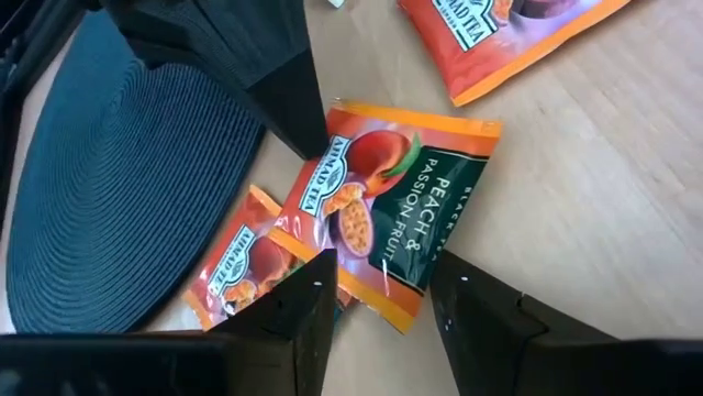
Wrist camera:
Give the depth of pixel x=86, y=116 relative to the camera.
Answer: 31.9 cm
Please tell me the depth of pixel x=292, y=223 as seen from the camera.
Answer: 14.2 cm
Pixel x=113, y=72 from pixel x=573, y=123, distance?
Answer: 35.5 cm
